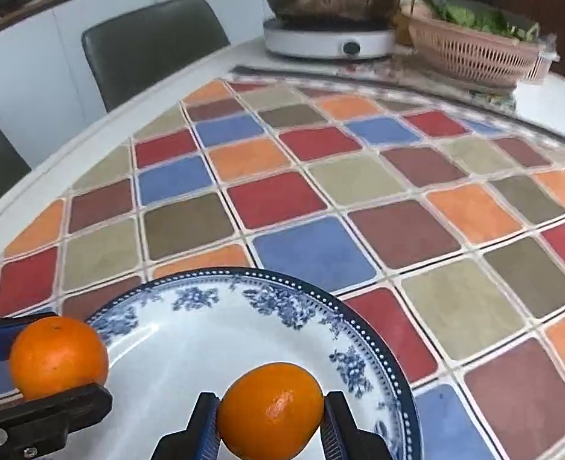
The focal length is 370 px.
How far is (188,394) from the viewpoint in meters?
0.181

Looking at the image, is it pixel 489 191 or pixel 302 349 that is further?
pixel 489 191

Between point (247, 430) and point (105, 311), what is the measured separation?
15.9cm

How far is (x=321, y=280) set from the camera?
0.240 m

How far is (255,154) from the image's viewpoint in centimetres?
36.6

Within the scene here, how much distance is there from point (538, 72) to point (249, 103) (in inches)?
24.24

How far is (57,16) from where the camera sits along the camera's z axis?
770 mm

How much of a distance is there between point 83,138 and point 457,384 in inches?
20.56

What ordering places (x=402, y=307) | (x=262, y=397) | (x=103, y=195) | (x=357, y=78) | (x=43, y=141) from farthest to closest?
(x=43, y=141), (x=357, y=78), (x=103, y=195), (x=402, y=307), (x=262, y=397)

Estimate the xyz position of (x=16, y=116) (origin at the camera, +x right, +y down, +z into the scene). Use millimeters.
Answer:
(-678, -336, 764)

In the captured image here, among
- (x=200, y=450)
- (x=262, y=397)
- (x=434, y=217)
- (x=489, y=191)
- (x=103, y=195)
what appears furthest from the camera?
(x=103, y=195)

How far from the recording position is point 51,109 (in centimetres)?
86.2

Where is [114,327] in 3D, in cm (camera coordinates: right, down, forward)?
(-10.4, 5.7, 20.9)

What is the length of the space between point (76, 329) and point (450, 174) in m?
0.328

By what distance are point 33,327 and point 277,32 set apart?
0.613 m

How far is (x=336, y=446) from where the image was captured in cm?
8.3

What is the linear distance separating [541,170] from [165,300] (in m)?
0.400

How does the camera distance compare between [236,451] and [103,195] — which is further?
[103,195]

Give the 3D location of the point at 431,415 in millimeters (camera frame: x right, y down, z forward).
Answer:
(80, 93, 166)

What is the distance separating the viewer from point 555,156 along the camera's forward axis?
0.370 m

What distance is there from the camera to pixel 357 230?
27.4 cm

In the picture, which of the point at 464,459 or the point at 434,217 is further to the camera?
the point at 434,217

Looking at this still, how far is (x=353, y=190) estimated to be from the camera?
312 millimetres
